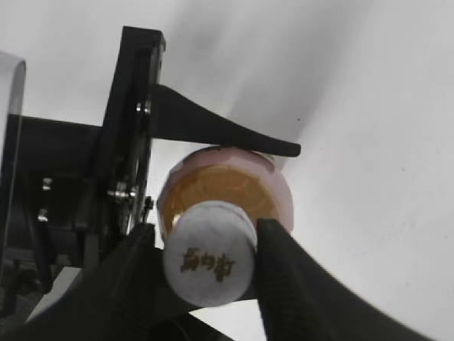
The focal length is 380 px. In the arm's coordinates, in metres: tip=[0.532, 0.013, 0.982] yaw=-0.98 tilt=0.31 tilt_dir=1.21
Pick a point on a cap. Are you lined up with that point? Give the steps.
Cap: at (209, 262)
Where the gripper would land: (206, 249)
Gap right in the picture ~ 0.004 m
Gap up in the picture ~ 0.000 m
Picture right, in the arm's axes = (cos(yaw), sin(yaw)) = (cos(-0.98), sin(-0.98)) = (0.557, -0.830)
Picture up, in the arm's axes = (-sin(yaw), cos(yaw)) = (0.830, 0.557)
Move = gap right * picture right + gap up * picture up = 0.004 * (0.557, -0.830) + 0.000 * (0.830, 0.557) = (0.002, -0.003) m
Goal = tip + move = (0.532, 0.013) + (0.002, -0.003) = (0.534, 0.010) m
Distance to move = sqrt(0.002**2 + (-0.003)**2) = 0.004 m
Lined up (within 0.02 m)? 0.004 < 0.02, so yes
